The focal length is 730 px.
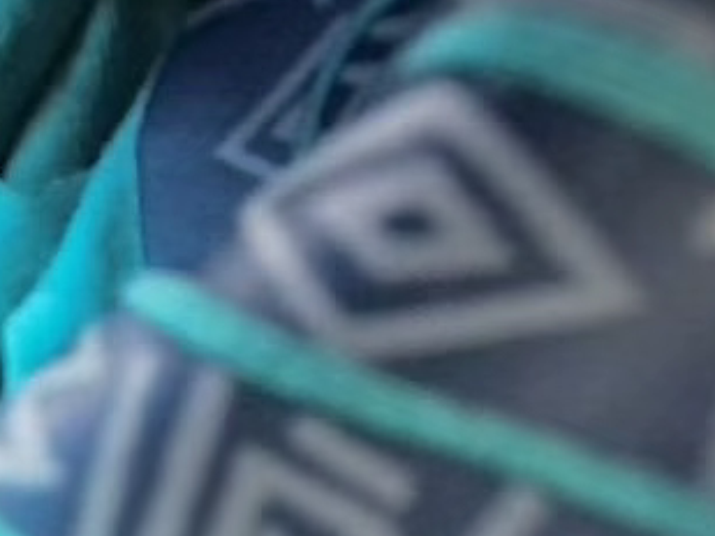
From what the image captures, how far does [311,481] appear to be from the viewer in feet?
0.146

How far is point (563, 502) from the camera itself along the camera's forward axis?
79mm

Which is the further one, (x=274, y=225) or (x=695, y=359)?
(x=695, y=359)

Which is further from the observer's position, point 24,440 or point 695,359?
point 695,359

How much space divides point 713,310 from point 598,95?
18 millimetres

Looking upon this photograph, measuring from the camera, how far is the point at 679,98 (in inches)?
2.31

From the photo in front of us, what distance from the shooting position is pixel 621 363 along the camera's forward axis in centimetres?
7.9

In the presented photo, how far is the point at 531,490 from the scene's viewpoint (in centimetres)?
7.9

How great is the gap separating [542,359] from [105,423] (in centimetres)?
5.1

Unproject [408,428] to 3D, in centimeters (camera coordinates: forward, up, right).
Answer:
(7.9, -1.7, 0.5)

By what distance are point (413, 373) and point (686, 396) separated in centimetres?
2.6

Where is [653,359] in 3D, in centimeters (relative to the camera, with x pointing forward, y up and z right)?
(7.7, -0.9, 2.8)

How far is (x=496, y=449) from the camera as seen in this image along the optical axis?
0.079 meters

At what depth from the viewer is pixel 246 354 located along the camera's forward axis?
40mm

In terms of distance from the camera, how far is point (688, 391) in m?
0.078

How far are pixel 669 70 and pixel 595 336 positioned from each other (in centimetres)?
2.9

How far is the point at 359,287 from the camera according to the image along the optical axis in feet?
0.140

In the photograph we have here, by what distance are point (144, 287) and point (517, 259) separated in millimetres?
28

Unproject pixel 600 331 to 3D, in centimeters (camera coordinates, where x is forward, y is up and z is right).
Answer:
(7.7, -0.6, 2.3)

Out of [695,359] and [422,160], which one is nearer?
[422,160]

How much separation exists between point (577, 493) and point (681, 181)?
0.036 metres
